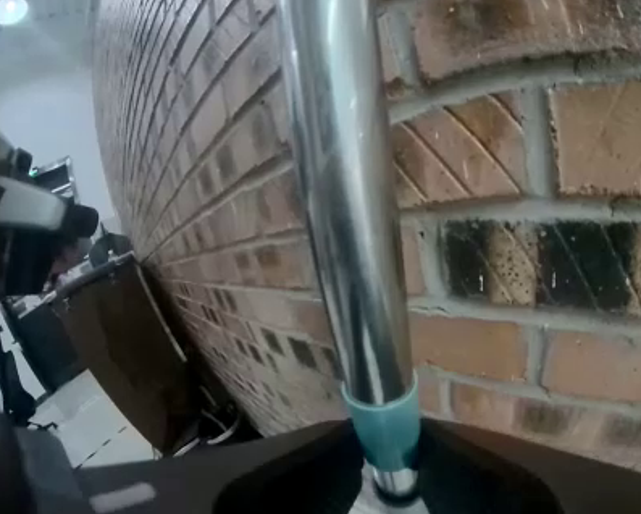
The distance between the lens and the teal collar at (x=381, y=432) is 7 cm.
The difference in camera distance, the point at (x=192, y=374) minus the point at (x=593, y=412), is 128 cm.
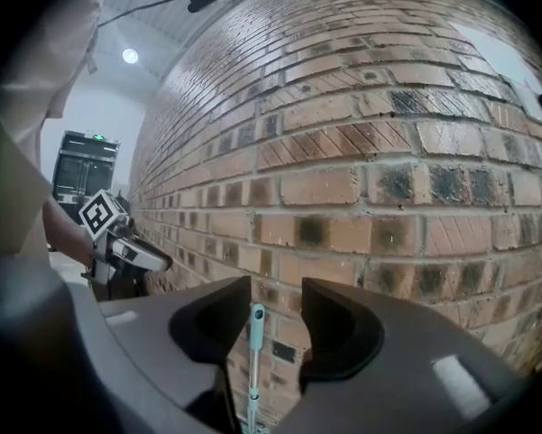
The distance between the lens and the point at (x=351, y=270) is 15 cm.
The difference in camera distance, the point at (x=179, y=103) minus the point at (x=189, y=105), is 11 cm.
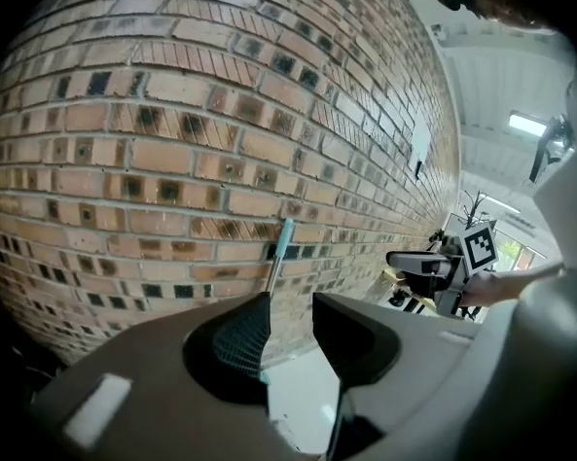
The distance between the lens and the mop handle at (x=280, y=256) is 38 cm.
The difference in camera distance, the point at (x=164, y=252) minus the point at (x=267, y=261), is -14 cm.
